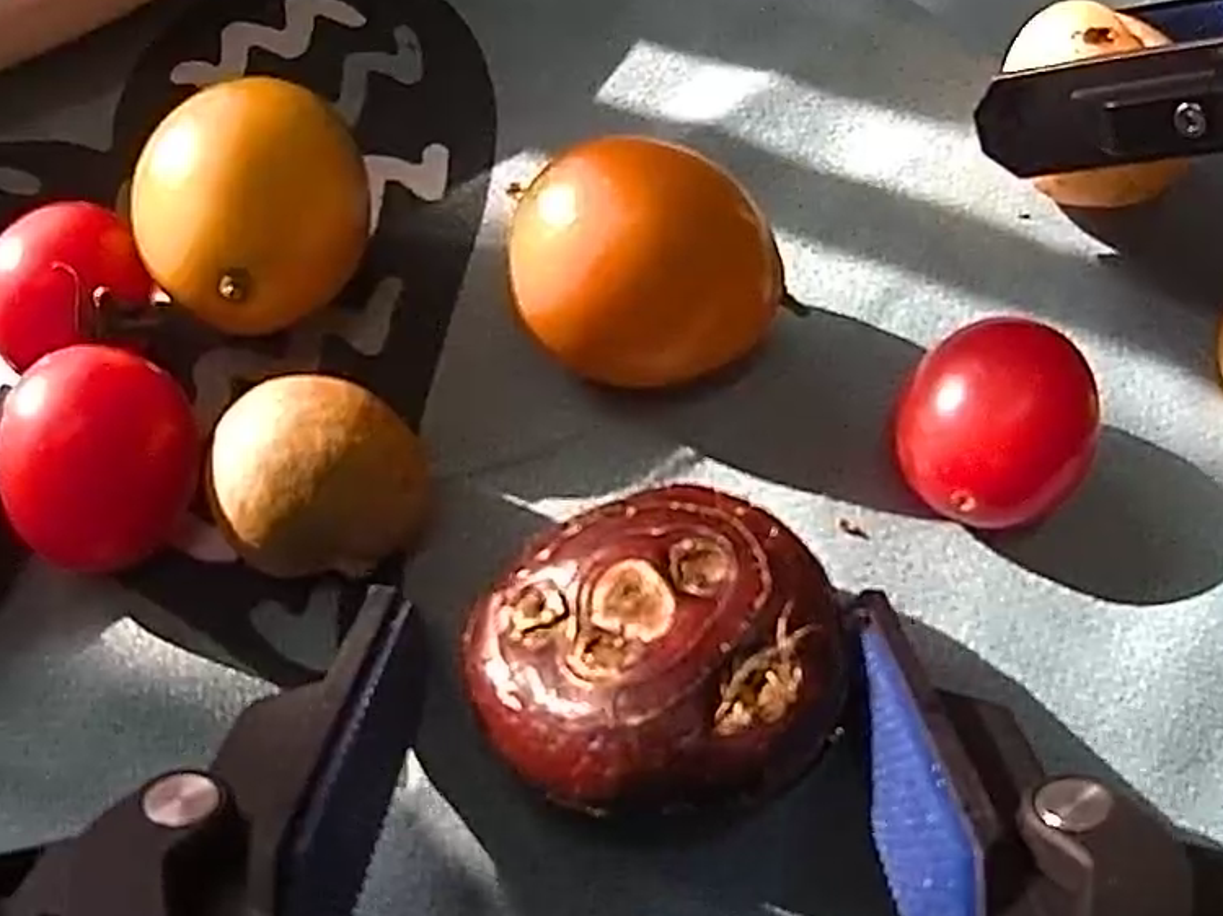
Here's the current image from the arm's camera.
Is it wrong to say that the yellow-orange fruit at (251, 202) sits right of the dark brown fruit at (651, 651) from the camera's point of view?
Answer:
Yes.
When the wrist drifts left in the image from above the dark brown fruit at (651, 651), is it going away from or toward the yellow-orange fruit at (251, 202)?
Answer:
Toward.
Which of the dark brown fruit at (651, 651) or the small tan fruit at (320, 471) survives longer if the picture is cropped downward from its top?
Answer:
The dark brown fruit.
